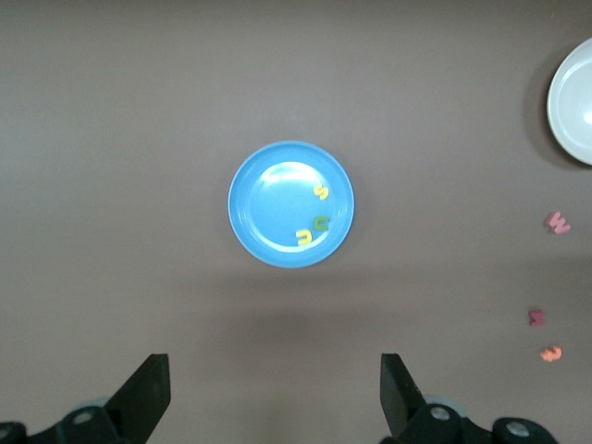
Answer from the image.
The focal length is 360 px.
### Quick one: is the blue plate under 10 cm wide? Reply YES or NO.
NO.

